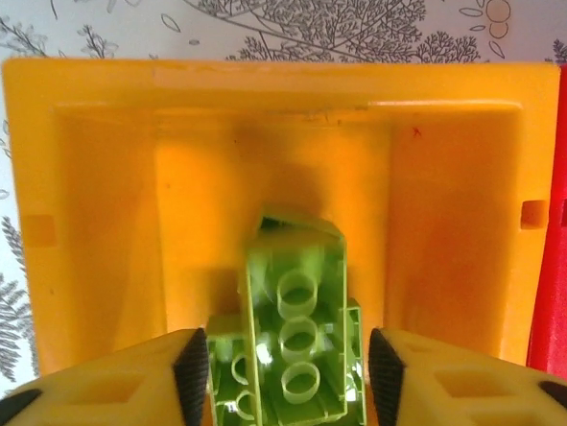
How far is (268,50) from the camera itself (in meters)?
0.15

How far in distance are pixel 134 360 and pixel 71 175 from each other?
41 mm

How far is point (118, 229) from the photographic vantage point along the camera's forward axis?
0.11 m

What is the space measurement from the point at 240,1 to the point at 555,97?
115 millimetres

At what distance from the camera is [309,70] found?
7.7 cm

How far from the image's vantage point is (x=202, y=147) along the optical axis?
0.15 meters

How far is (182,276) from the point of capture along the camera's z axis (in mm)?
159

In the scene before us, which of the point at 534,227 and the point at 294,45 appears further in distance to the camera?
the point at 294,45

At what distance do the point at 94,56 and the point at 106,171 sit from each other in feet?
0.24

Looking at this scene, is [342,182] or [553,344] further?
[342,182]

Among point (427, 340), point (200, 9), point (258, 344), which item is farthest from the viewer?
point (200, 9)

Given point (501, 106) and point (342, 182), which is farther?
point (342, 182)

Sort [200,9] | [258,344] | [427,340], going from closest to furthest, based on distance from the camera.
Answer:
[427,340]
[258,344]
[200,9]

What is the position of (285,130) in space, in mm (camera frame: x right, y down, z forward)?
(1, -34, 153)

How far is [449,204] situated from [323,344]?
2.41 inches

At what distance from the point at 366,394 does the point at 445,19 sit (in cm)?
16.9

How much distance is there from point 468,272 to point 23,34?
0.18 metres

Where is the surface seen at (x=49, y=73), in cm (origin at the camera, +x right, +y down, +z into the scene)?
(-4.6, -2.7, 7.2)

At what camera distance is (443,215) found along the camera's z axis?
0.12 metres

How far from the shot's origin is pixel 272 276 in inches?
4.72

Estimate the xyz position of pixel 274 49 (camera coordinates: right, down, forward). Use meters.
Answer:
(-0.004, -0.066, 0.150)

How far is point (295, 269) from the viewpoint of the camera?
0.395 ft

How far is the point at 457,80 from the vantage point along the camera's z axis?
80 mm
